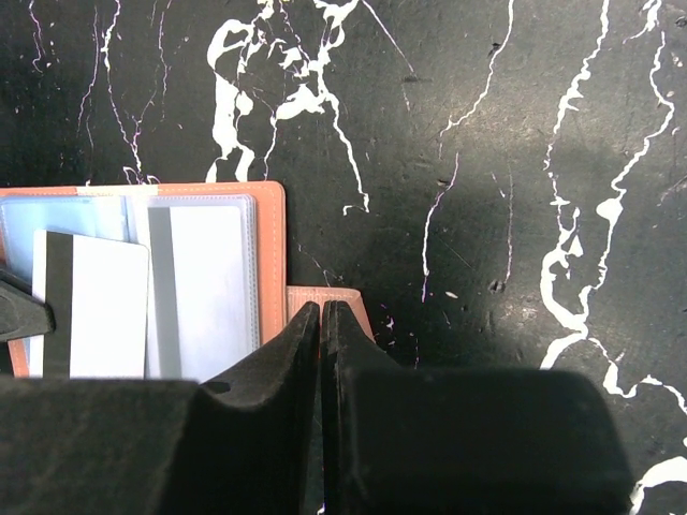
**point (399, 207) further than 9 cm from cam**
yep

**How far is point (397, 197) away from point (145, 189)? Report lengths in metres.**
0.108 m

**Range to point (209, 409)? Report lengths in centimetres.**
3.9 cm

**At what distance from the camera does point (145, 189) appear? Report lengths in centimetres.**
18.0 cm

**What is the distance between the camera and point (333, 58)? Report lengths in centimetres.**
15.1 cm

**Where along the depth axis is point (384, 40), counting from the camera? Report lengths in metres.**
0.145 m

